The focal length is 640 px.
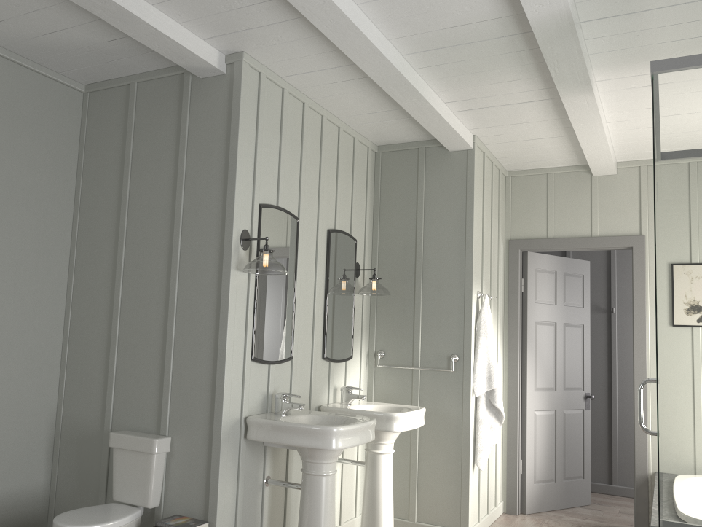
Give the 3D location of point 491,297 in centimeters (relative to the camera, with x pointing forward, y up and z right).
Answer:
(483, -25, 103)

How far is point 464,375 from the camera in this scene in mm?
4425

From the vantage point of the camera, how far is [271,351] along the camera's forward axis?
11.5ft

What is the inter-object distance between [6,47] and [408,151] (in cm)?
272

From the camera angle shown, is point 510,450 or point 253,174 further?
point 510,450

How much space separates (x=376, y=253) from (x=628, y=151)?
200 cm

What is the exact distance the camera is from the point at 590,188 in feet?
17.1

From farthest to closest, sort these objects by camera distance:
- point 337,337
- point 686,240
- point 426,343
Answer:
1. point 426,343
2. point 337,337
3. point 686,240

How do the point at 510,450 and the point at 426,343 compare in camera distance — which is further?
the point at 510,450

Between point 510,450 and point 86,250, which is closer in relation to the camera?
point 86,250

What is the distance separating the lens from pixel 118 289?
3516 millimetres

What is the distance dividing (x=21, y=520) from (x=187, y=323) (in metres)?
1.44

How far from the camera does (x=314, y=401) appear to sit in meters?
3.95

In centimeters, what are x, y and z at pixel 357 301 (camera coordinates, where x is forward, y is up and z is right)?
(458, -27, 5)

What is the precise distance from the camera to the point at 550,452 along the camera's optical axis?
5.38 m

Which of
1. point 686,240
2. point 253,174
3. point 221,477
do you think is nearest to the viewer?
point 686,240

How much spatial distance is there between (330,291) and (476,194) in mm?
1318

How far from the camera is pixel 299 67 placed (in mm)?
3521

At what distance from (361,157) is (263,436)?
89.1 inches

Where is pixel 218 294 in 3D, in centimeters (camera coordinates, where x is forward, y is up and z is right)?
(323, -16, -67)

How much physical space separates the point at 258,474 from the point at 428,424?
4.90 ft

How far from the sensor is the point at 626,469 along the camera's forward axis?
6.05 m

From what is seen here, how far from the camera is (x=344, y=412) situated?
3.90 m
